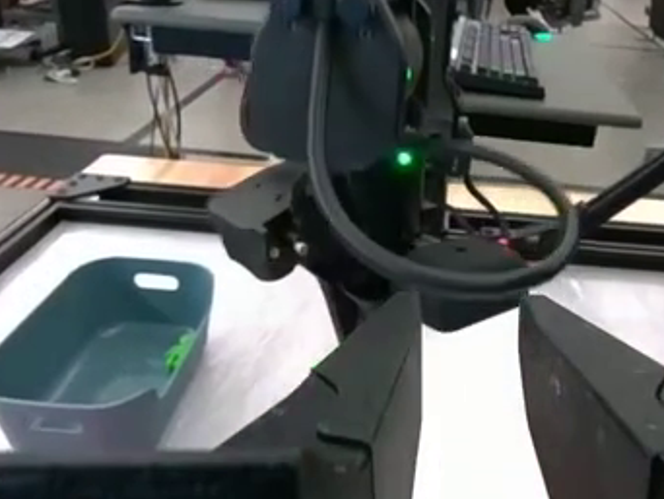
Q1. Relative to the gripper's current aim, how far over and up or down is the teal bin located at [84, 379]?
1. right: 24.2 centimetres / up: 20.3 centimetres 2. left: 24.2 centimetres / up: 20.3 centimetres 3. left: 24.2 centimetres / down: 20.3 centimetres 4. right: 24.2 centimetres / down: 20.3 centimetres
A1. 3

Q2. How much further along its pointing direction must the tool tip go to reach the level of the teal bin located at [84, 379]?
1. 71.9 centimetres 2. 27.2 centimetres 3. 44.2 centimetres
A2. 2

